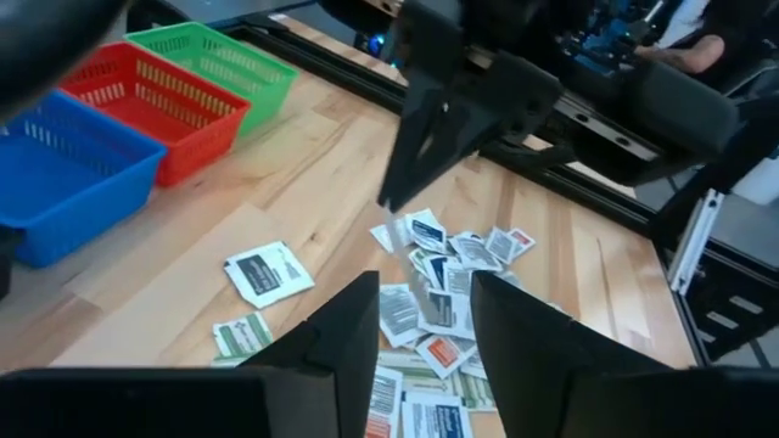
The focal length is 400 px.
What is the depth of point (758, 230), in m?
3.00
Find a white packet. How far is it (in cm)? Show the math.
Location: (269, 275)
Endpoints: (236, 286), (297, 261)
Apparent size = sqrt((297 - 236)^2 + (286 - 261)^2) = 66 px
True size: about 5.4 cm
Depth = focal length * true size / apparent size = 400 * 5.4 / 66 = 32.7 cm
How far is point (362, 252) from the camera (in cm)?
37.3
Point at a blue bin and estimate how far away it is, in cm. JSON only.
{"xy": [79, 163], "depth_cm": 33.0}
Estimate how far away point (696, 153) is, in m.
0.14
